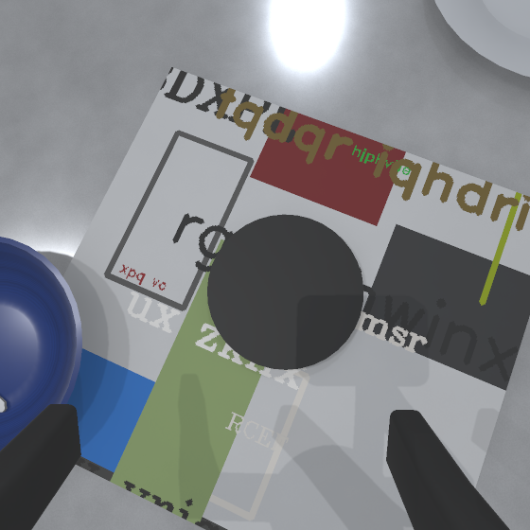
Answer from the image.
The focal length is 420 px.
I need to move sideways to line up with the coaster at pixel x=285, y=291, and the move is 2 centimetres right.
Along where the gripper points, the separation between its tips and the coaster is 12 centimetres.
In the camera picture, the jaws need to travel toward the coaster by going up.
